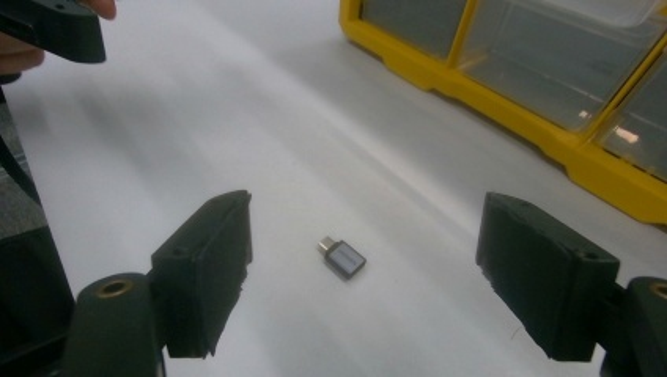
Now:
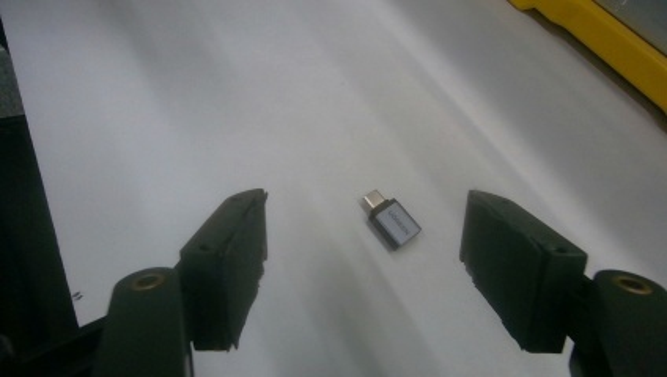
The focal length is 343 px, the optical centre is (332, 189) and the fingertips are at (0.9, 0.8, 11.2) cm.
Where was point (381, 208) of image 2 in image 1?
[332, 249]
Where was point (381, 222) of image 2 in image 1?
[334, 259]
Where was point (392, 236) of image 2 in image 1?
[343, 268]
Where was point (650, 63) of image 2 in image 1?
[522, 118]
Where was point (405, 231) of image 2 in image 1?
[353, 263]
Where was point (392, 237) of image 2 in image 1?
[344, 269]
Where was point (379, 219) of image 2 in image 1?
[332, 257]
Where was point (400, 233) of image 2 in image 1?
[349, 265]
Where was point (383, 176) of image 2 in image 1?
[332, 226]
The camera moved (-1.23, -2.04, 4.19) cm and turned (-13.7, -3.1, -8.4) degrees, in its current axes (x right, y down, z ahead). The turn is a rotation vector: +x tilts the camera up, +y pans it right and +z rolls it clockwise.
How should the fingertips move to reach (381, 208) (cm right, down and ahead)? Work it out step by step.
In image 1: (332, 249)
Lens distortion: small
With the camera's turn undone = (332, 249) rotated by (13.7, 3.1, 8.4) degrees = (348, 167)
Disparity in y = 167 - 208 = -41 px
Pixels from centre = 167 - 189 = -22 px
Depth = (focal length * move down - pixels from centre * move ahead) / disparity = (343 * (-2.04) - (-22) * 4.19) / (-41) = (-699.72 - (-92.18)) / (-41) = -607.54 / (-41) = 14.8 cm
Right of the camera = (x - centre x) * depth / focal length = (381 - 332) * 14.8 / 343 = 2.1 cm
Down from the camera = (y - centre y) * depth / focal length = (208 - 189) * 14.8 / 343 = 0.8 cm
From the fingertips = (right, down, depth) - fingertips = (2.1, 0.8, 14.8) - (0.9, 0.8, 11.2) = (1.2, 0.0, 3.6) cm
Between the fingers? no
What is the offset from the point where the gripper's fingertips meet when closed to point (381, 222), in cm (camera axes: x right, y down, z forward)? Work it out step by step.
In image 1: (334, 259)
Lens distortion: small
With the camera's turn undone = (334, 259) rotated by (13.7, 3.1, 8.4) degrees = (348, 177)
Disparity in y = 177 - 222 = -45 px
Pixels from centre = 177 - 189 = -12 px
Depth = (focal length * move down - pixels from centre * move ahead) / disparity = (343 * (-2.04) - (-12) * 4.19) / (-45) = (-699.72 - (-50.28)) / (-45) = -649.44 / (-45) = 14.4 cm
Right of the camera = (x - centre x) * depth / focal length = (381 - 332) * 14.4 / 343 = 2.1 cm
Down from the camera = (y - centre y) * depth / focal length = (222 - 189) * 14.4 / 343 = 1.4 cm
From the fingertips = (right, down, depth) - fingertips = (2.1, 1.4, 14.4) - (0.9, 0.8, 11.2) = (1.2, 0.6, 3.2) cm
Between the fingers? no
